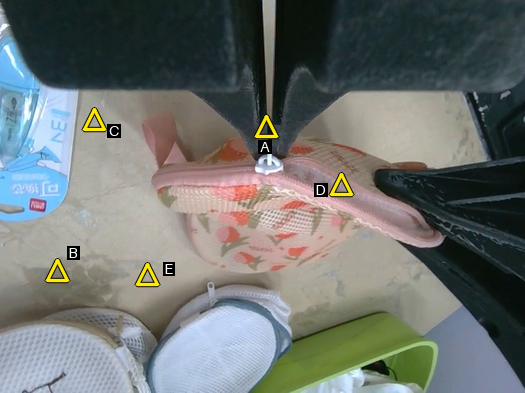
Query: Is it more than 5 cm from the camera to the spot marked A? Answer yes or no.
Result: Yes
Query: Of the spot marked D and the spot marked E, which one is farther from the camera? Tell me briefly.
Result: The spot marked E is more distant.
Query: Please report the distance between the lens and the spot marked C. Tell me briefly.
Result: 27.3 cm from the camera.
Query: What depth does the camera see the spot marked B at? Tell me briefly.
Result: It's roughly 33.4 cm from the lens.
